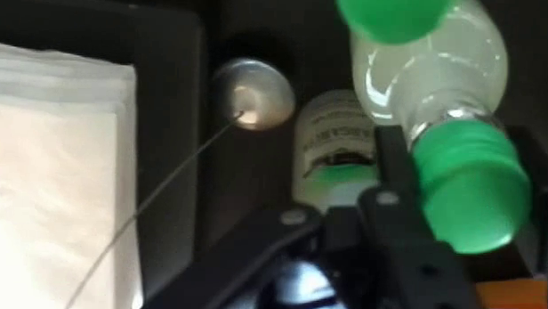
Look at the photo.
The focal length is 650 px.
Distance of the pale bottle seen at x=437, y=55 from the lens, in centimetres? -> Approximately 17.0 centimetres.
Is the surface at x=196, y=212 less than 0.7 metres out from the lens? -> Yes.
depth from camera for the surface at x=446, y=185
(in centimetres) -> Approximately 13.3 centimetres.
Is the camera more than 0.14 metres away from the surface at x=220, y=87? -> Yes.
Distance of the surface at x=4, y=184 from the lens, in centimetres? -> Approximately 26.4 centimetres.
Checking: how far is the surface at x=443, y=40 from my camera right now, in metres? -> Approximately 0.173 metres.
